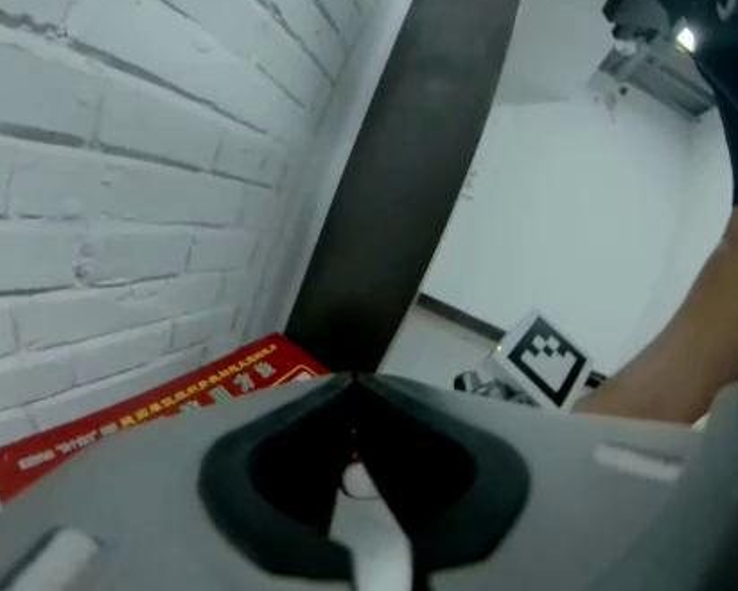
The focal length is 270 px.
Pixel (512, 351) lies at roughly 17.5 centimetres from the camera.
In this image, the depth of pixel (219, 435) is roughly 6.5 centimetres.
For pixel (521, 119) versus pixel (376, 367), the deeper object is pixel (521, 119).
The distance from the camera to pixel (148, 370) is 28.6 centimetres.
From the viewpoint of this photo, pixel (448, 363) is 254.7 centimetres away.
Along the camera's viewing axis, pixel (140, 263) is 21.2 centimetres out.
